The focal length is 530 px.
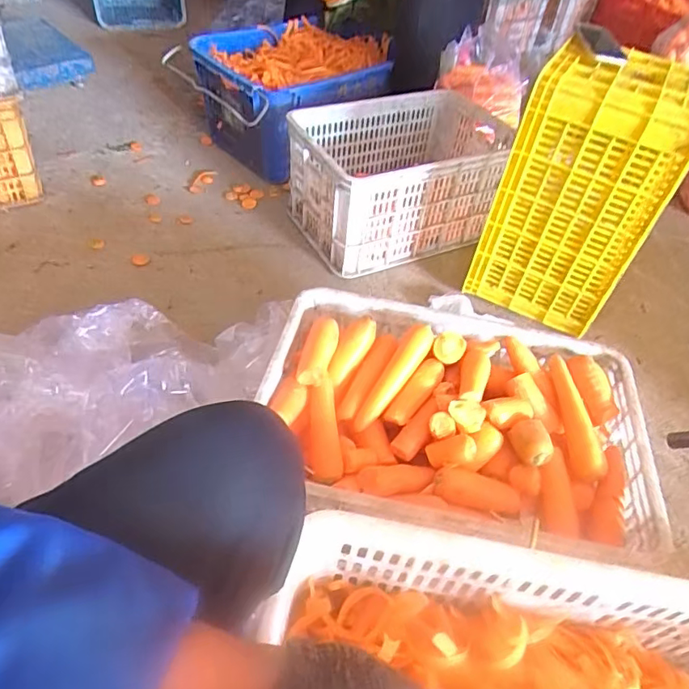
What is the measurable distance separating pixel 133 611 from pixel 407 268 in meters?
1.144

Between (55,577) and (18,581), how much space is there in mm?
17

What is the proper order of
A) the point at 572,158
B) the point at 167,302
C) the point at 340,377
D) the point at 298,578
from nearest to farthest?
the point at 298,578 → the point at 340,377 → the point at 572,158 → the point at 167,302

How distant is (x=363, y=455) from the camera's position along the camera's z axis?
28.14 inches

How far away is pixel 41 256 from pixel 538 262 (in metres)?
1.166

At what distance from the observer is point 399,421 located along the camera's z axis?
0.765 meters

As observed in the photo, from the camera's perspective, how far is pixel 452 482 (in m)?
0.695

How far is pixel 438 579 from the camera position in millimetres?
603

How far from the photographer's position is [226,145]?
163.0 centimetres

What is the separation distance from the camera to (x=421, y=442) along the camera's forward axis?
745 millimetres

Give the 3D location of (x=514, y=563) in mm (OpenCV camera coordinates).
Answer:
(175, 225, 549)

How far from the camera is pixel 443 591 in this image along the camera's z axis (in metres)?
0.620

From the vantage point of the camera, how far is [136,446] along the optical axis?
433 mm

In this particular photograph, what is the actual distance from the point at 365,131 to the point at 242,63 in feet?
1.340

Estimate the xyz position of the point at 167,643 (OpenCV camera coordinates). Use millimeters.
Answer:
(-96, 163, 290)

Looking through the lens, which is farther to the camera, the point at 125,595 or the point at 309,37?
the point at 309,37

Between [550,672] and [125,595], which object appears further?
[550,672]

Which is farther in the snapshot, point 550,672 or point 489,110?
point 489,110

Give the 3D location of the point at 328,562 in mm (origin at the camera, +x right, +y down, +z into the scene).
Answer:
(-18, 250, 613)

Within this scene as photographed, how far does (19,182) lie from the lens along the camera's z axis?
55.12 inches

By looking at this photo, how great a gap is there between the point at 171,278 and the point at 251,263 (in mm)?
199

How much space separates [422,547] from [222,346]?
589 millimetres

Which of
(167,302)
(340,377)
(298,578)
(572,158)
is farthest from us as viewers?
(167,302)
